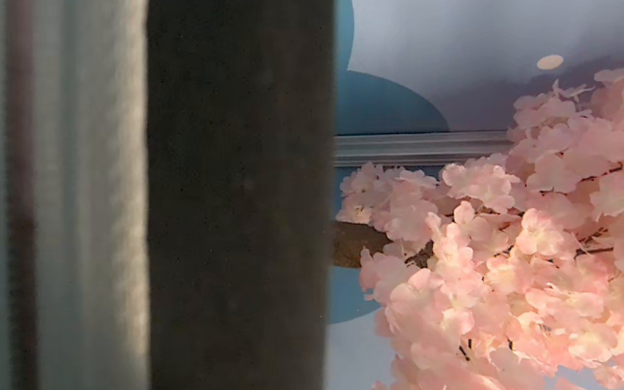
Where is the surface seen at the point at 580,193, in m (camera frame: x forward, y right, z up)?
(0.599, 0.236, 0.005)

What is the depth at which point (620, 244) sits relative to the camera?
55.9cm

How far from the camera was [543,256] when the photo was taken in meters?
0.578

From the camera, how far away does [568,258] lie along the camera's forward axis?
575 millimetres

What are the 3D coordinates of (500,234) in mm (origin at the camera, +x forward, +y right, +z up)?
(580, 163, -33)

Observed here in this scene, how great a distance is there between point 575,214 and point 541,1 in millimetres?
192

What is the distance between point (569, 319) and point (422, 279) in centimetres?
18.2

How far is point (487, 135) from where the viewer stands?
2.596ft

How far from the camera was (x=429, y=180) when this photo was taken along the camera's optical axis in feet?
2.063

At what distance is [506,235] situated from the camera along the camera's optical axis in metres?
0.581

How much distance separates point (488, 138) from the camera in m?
0.788

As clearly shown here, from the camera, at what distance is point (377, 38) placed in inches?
25.21

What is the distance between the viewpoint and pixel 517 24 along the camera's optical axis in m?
0.621

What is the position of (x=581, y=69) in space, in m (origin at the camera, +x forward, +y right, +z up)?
(0.684, 0.275, 0.130)
